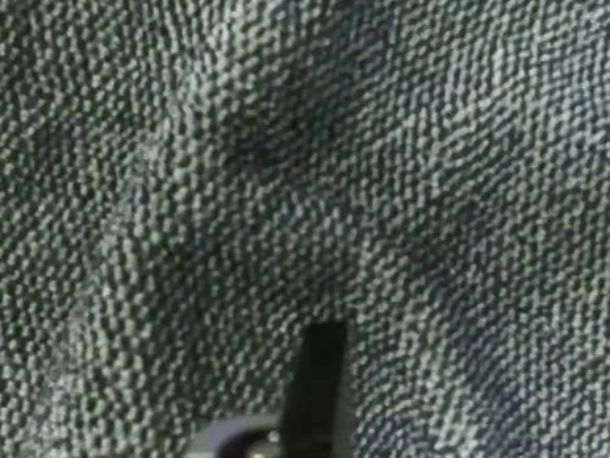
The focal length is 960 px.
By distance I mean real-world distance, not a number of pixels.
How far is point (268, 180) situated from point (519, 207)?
61 mm

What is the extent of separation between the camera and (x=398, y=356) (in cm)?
21.9

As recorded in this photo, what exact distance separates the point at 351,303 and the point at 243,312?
2.4 centimetres

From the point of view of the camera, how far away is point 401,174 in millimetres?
228

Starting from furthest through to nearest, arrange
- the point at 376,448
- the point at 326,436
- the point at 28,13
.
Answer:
1. the point at 28,13
2. the point at 376,448
3. the point at 326,436

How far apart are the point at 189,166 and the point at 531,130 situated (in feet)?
0.269

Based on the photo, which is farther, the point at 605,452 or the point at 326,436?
the point at 605,452

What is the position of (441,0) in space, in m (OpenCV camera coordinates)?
(0.033, -0.056, 0.234)

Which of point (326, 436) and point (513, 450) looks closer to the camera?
point (326, 436)

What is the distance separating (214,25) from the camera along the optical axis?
0.239 m

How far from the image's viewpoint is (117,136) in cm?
24.3

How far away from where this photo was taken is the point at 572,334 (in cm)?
22.8

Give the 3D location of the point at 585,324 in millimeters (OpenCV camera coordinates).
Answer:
(68, 23, 228)

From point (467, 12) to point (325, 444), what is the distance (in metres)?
0.143

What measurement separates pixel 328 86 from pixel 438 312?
2.31 inches

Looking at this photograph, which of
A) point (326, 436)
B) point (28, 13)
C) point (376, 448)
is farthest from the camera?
point (28, 13)

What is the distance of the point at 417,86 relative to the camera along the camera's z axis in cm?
23.2

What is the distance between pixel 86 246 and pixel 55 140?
0.088 ft

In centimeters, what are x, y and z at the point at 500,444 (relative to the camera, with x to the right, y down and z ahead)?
(4.6, 5.0, 22.0)

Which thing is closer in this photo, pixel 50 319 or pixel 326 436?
pixel 326 436

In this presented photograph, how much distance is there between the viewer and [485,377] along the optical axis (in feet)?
0.734

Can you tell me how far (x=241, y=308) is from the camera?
0.712ft

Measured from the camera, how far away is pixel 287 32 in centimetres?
22.2
